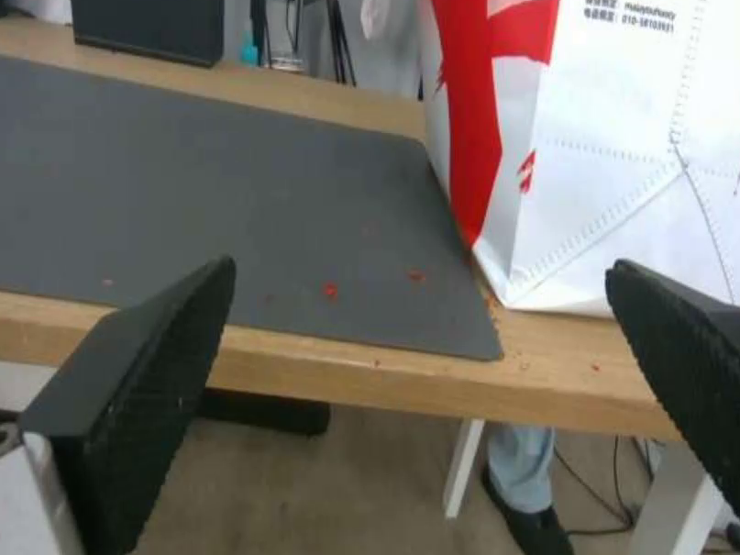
(1) Ranking the point at (526, 120) and the point at (69, 332) by distance from the camera, which comes out farther?
Solution: The point at (526, 120)
(2) The point at (492, 316) — depth? No need to be exact.
Solution: Approximately 303 mm
(3) Now find how far the point at (375, 354) is from the point at (69, 332). No need to be exact.
Solution: Approximately 158 mm
(4) How long would a straight line from the point at (248, 372) to the point at (151, 376) be? No need to be exact.
Solution: Approximately 167 mm
(5) How far does the point at (349, 509) lie from the point of view of this shot? No need to be exact.
Solution: Approximately 1198 mm
(6) what is distance of the point at (248, 372) to the camera
No need to be exact.
Solution: Approximately 244 mm
